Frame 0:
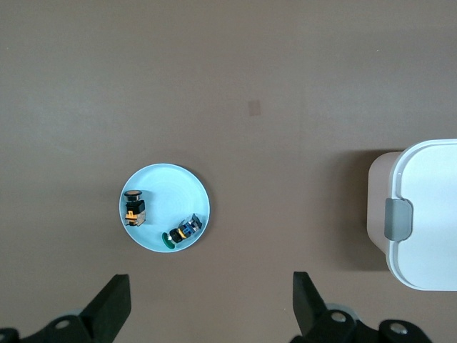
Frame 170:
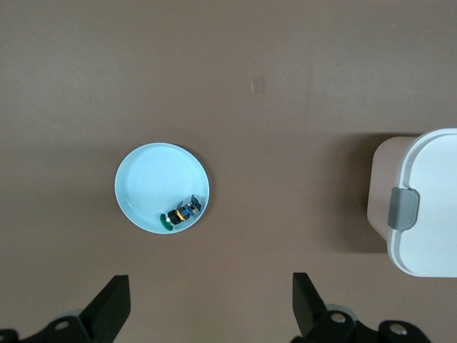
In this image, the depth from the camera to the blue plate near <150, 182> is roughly 0.554 m.
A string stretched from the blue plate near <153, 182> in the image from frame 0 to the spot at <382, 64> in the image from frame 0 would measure 0.513 m.
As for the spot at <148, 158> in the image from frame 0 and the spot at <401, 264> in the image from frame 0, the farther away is the spot at <148, 158> in the image from frame 0.
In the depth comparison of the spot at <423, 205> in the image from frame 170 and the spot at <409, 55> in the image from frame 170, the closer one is the spot at <423, 205> in the image from frame 170.
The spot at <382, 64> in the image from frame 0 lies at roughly 0.536 m from the camera.
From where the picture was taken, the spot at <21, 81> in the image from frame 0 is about 0.557 m away.
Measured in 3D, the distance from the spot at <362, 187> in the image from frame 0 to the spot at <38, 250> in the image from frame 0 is 0.700 m.
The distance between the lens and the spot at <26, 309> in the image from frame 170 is 0.620 m.
